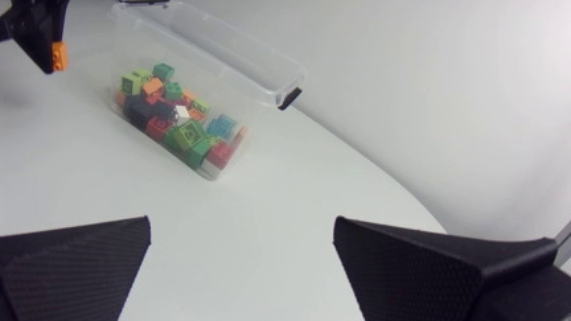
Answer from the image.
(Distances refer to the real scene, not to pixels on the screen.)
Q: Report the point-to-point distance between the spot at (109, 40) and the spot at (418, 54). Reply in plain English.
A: roughly 0.760 metres
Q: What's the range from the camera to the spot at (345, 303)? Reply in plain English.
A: Roughly 0.387 metres.
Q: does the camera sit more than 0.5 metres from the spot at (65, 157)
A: No.
